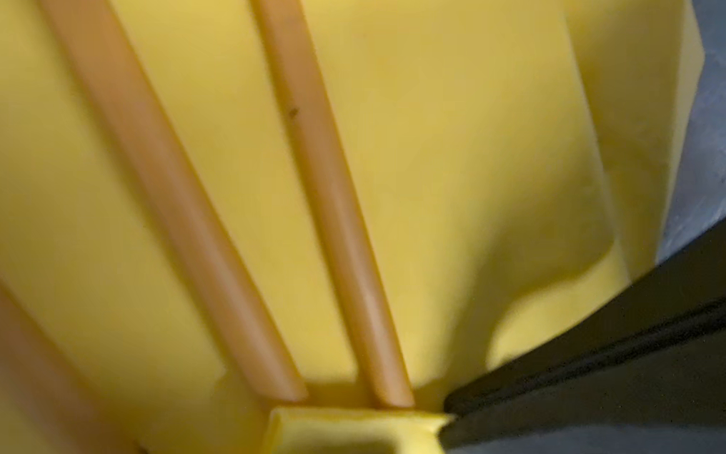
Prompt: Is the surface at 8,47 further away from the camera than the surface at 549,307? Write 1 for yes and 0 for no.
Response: 0

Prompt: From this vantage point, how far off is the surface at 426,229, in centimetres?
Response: 9.5 cm

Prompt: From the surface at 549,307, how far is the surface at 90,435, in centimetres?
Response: 9.4 cm

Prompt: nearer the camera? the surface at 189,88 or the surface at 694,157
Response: the surface at 189,88

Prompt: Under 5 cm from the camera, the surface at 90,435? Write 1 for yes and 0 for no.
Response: 0

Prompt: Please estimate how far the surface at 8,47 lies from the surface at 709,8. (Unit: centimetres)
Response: 15.5 cm

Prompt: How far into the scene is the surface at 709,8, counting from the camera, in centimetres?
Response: 12.4 cm

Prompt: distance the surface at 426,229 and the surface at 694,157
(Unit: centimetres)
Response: 9.4 cm

